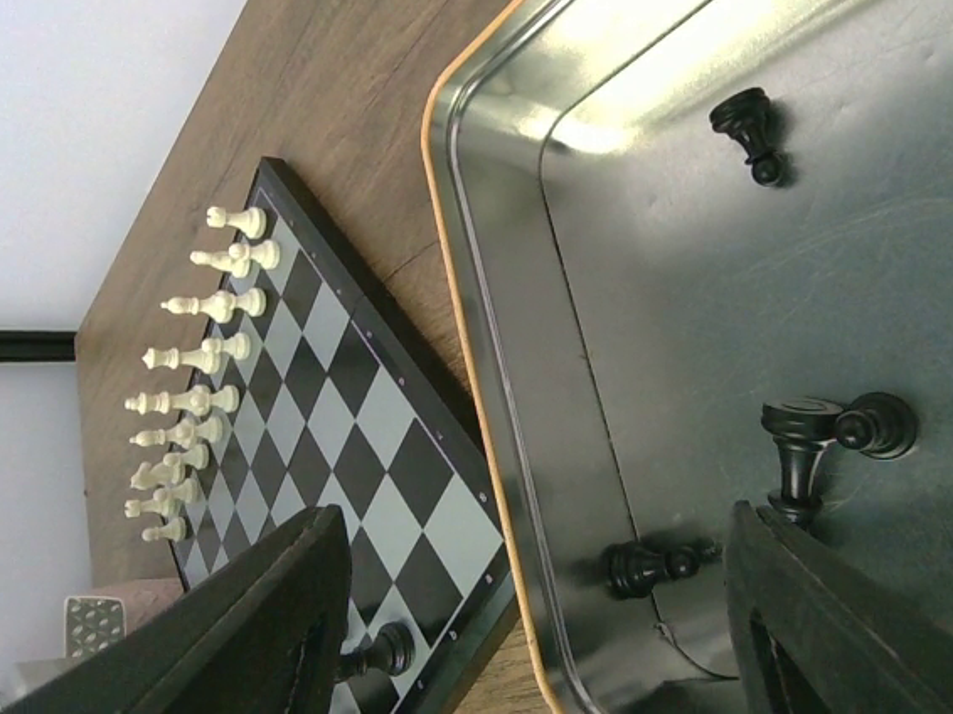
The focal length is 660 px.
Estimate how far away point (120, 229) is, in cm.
65.3
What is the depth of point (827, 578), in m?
0.07
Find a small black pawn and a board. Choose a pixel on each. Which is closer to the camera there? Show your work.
Small black pawn: at (740, 117), depth ≈ 17.5 cm
Board: at (354, 420), depth ≈ 29.4 cm
Comparison: 17.5 < 29.4
Closer: small black pawn
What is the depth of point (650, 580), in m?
0.18
